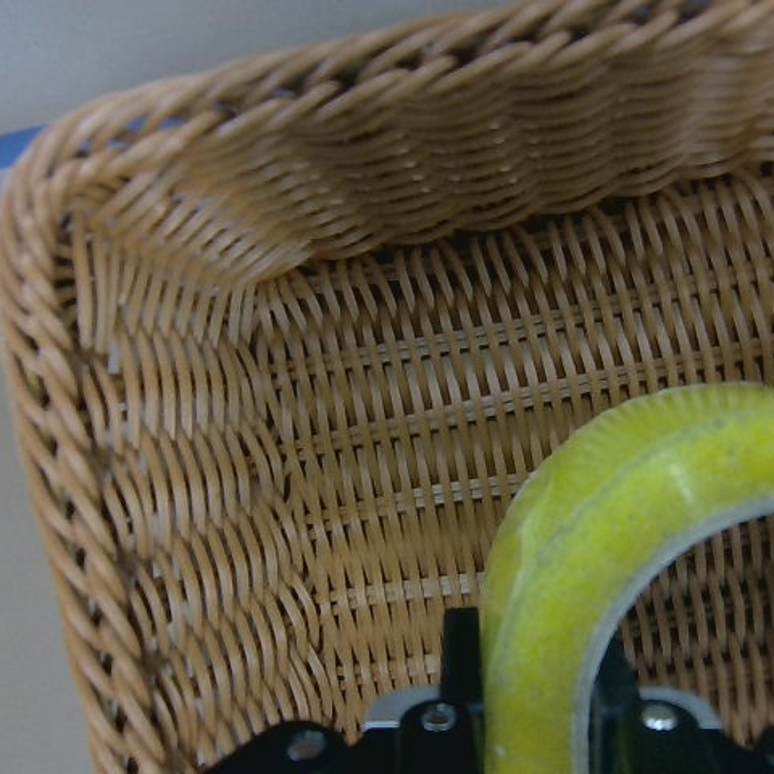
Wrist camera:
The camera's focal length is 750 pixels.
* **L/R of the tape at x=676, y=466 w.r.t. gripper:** right
